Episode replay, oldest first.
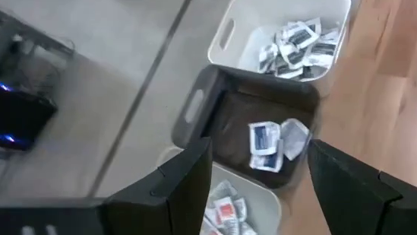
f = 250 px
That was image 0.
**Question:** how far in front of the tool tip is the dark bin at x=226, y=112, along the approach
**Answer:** 31 cm

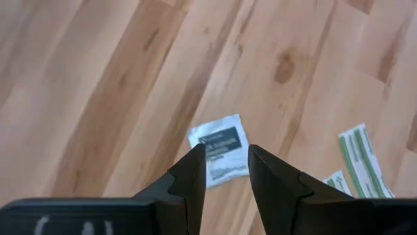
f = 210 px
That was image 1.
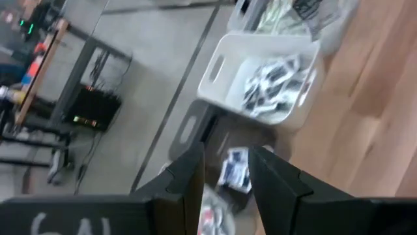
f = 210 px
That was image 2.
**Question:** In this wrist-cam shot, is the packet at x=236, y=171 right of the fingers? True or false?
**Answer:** true

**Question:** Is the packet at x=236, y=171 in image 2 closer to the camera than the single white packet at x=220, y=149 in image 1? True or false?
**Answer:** false

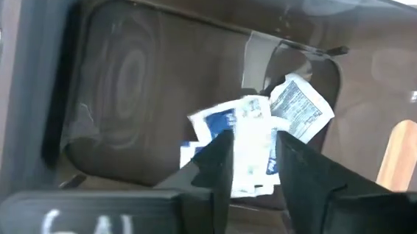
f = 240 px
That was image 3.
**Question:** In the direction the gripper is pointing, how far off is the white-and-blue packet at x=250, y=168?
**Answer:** 3 cm

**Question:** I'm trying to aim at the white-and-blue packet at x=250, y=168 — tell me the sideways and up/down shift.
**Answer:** left: 0 cm, then down: 4 cm

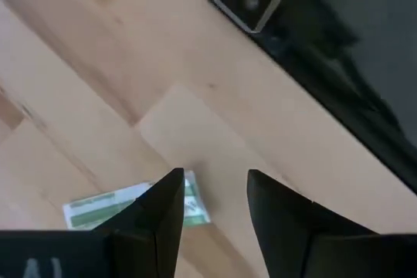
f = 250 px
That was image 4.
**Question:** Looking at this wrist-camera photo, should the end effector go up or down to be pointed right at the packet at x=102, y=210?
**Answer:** down

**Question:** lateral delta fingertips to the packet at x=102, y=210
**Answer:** left: 7 cm

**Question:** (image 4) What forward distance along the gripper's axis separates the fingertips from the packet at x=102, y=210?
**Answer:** 4 cm

